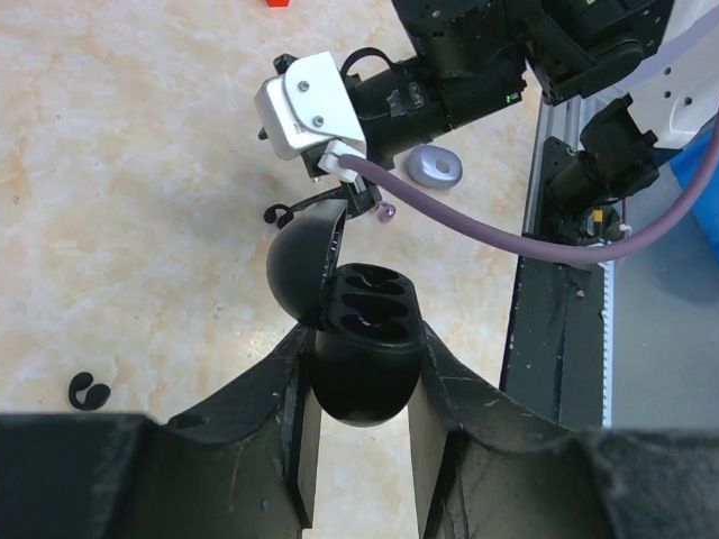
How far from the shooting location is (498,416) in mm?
76

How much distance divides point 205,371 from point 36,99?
27.5cm

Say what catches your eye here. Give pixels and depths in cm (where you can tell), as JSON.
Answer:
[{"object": "matte black egg-shaped charging case", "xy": [362, 375], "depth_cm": 9.9}, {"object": "pale purple bud", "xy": [388, 211]}, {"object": "smooth grey oval case", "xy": [434, 167], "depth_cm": 51.9}]

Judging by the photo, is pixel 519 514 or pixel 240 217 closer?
pixel 519 514

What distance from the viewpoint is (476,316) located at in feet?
1.60

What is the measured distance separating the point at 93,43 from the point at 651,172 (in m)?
0.56

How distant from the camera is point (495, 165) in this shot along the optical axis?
59.9cm

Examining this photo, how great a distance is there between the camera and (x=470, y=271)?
511mm

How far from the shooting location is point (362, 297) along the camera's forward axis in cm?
11.7

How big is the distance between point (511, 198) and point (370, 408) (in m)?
0.53

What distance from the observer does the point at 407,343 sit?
0.10 meters

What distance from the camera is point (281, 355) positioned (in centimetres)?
10.9

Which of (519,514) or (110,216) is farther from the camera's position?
(110,216)

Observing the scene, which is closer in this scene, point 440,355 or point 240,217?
point 440,355

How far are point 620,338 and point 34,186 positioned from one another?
59.4 centimetres

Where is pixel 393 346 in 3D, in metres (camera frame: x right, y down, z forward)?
(0.007, 0.016, 0.100)

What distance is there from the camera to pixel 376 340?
0.10 m

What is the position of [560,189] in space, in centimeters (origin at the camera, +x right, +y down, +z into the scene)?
(24.2, -9.7, 58.2)
